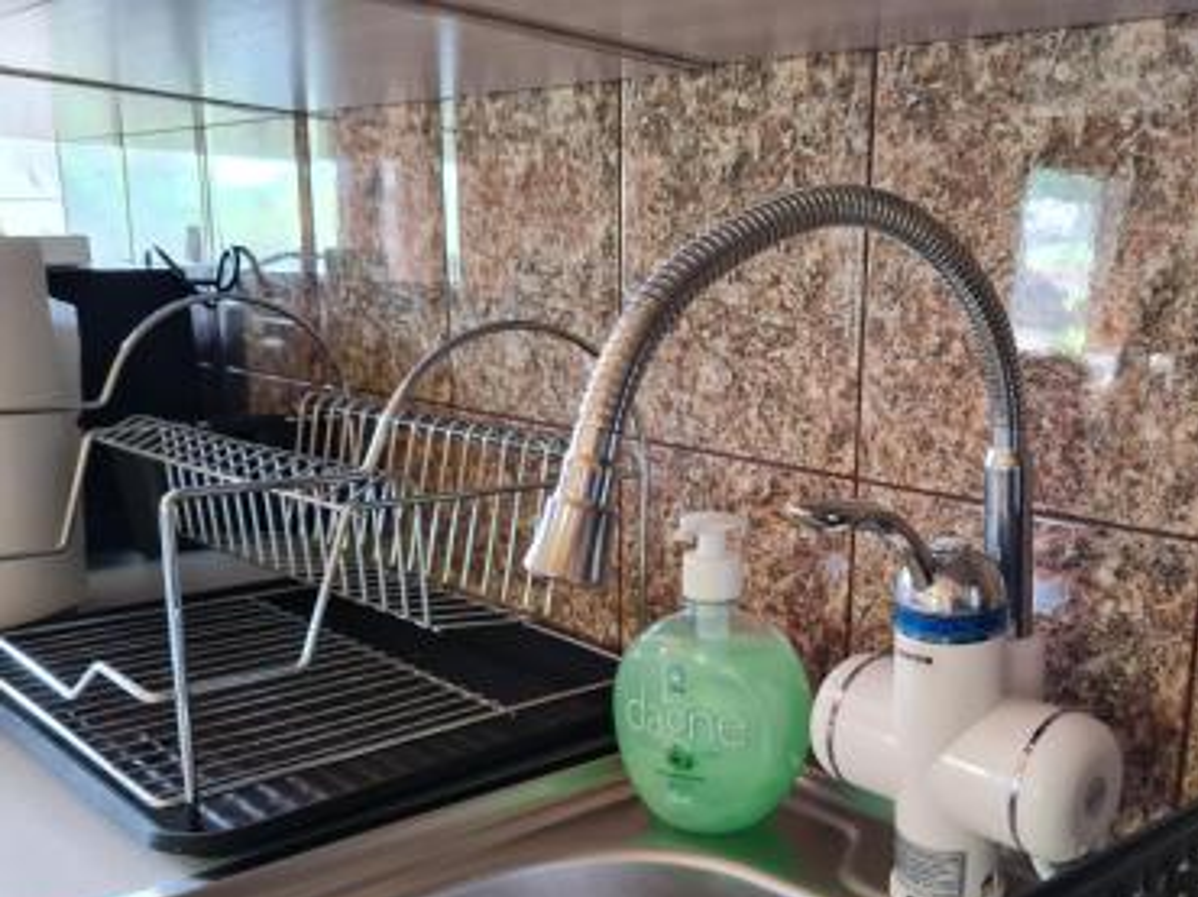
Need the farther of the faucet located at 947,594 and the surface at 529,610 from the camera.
The surface at 529,610, by depth.
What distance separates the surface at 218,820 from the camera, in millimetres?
Somewhere near 882 millimetres.
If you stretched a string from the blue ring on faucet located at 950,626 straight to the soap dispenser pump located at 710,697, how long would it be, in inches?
~6.0 inches
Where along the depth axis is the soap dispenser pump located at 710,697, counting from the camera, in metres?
Maybe 0.919 metres.
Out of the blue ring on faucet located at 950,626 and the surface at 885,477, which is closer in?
The blue ring on faucet located at 950,626 is closer to the camera.
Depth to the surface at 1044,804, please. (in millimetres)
791 millimetres from the camera.
